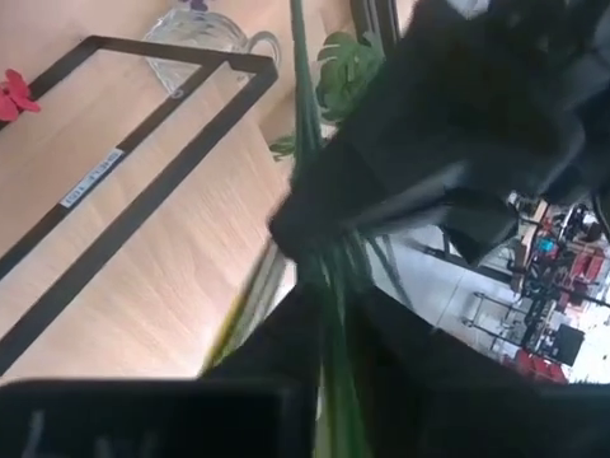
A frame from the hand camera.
Can you tell me whether the spot at pixel (214, 350) or the spot at pixel (547, 107) is closer to the camera? Answer: The spot at pixel (547, 107) is nearer the lens.
The spot at pixel (463, 358) or the spot at pixel (24, 260): which one is nearer the camera? Answer: It looks like the spot at pixel (463, 358) is nearer.
How far would I have to move to get from the spot at pixel (463, 358) to the spot at pixel (214, 350) in a straight line? Answer: Roughly 23.9 cm in a straight line.
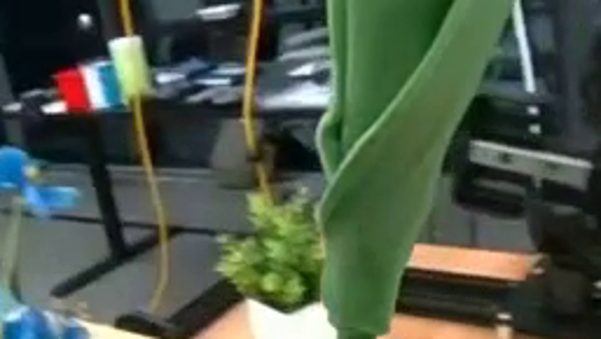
Can you tell me whether the spot at pixel (235, 80) or the spot at pixel (370, 160) is closer to the camera? Answer: The spot at pixel (370, 160) is nearer the lens.
The spot at pixel (113, 225) or the spot at pixel (555, 284): which one is nearer the camera? Answer: It looks like the spot at pixel (555, 284) is nearer.
How far would I have to move to get from the spot at pixel (113, 225) to the spot at pixel (370, 66) in a straight line? Answer: Roughly 336.1 cm in a straight line.
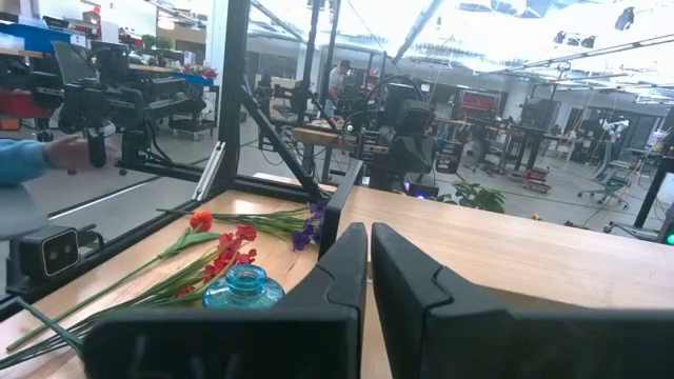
Can you tell me whether the spot at pixel (573, 255) or the spot at pixel (90, 291) is closer to the camera? Answer: The spot at pixel (573, 255) is nearer the lens.
The spot at pixel (618, 257) or the spot at pixel (26, 37): which one is nearer the camera? Answer: It looks like the spot at pixel (618, 257) is nearer.
How far would I have to move to get from the spot at pixel (312, 281) to the spot at pixel (192, 257) in a straight line? Answer: Roughly 46.3 cm in a straight line.
